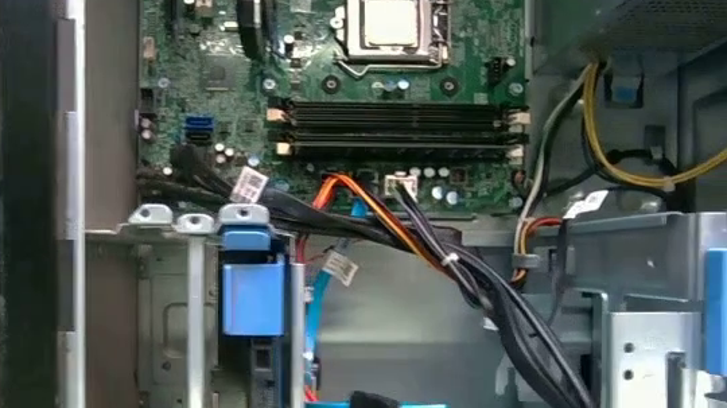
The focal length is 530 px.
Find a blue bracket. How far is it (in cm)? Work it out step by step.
Position in the image: (718, 260)
Edges: (717, 249), (717, 375)
Span in the image = 375 − 249 = 126 px
Real span ≈ 4.5 cm
Distance = focal length × real span ÷ span in the image = 530 × 4.5 ÷ 126 = 18.9 cm
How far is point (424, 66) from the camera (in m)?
0.33
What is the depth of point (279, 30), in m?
0.33
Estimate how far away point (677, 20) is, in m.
0.27
